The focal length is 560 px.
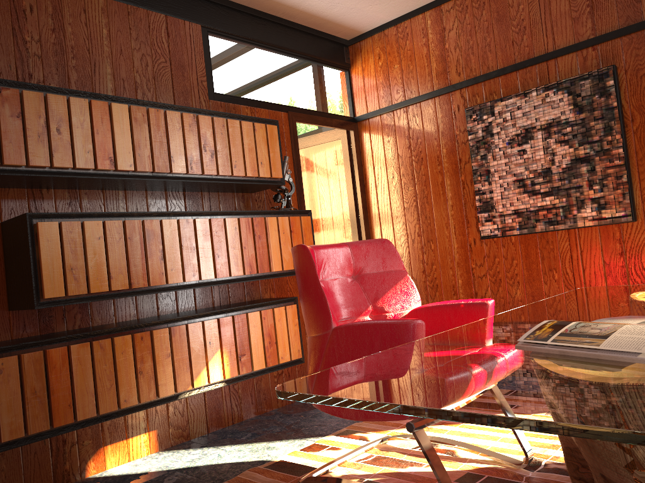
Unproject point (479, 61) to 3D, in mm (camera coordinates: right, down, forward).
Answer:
(1024, -1180, 3653)

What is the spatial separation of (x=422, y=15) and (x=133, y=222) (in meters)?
2.56

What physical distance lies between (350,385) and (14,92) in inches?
76.6

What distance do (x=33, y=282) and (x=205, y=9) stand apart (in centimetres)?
200

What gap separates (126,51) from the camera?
2.98m

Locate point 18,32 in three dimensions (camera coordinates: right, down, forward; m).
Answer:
(-1.41, -0.97, 2.58)

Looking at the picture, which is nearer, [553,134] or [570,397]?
[570,397]

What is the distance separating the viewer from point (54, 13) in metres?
2.71

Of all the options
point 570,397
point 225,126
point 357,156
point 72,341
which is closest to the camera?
point 570,397

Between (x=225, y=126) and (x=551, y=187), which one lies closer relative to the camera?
(x=225, y=126)

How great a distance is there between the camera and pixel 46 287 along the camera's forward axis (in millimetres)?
2252

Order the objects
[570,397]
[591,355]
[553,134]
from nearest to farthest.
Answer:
[570,397] < [591,355] < [553,134]

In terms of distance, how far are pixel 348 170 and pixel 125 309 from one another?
215cm

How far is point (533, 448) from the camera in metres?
2.33

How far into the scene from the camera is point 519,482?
203 cm

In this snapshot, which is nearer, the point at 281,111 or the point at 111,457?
the point at 111,457

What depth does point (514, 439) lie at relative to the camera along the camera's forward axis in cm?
245

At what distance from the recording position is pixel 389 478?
2.18 m

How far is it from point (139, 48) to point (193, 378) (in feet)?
5.86

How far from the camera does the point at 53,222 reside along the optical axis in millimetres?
2298

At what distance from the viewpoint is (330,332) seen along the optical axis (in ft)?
6.68

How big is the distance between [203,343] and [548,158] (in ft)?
7.35

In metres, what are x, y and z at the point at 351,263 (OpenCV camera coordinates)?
(0.13, 0.10, 2.48)
